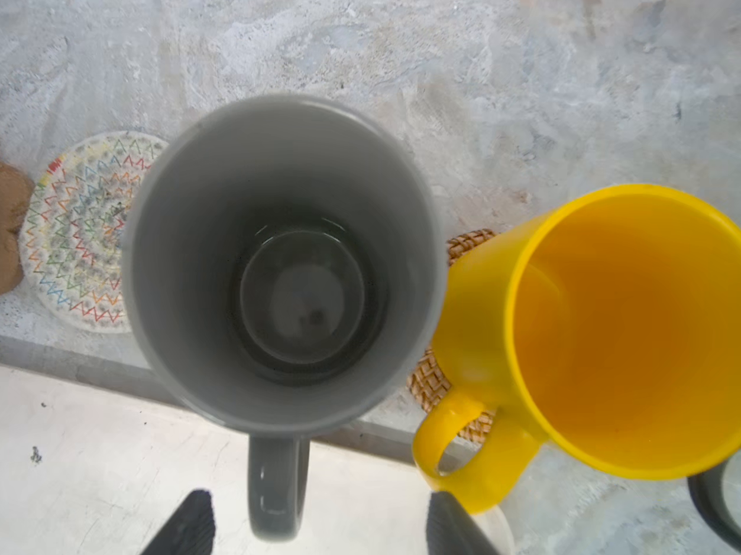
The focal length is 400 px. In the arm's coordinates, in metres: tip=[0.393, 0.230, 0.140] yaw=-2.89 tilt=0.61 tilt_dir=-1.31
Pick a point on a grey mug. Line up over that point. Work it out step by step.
Grey mug: at (279, 257)
Where the gripper would land: (315, 485)
Error right in the image: about -0.020 m
Error up in the image: about 0.080 m
Image right, in the arm's axes = (cos(yaw), sin(yaw)) = (cos(-2.89), sin(-2.89)) = (-0.969, -0.249)
Image up, in the arm's axes = (-sin(yaw), cos(yaw)) = (0.249, -0.969)
Move = error right * image right + error up * image up = -0.020 * (-0.969, -0.249) + 0.080 * (0.249, -0.969) = (0.039, -0.073) m
Target = tip + move = (0.393, 0.230) + (0.039, -0.073) = (0.432, 0.157) m
Length of the move = sqrt(0.039^2 + (-0.073)^2) = 0.083 m
Already lined up (within 0.02 m)? 0.083 >= 0.02, so no
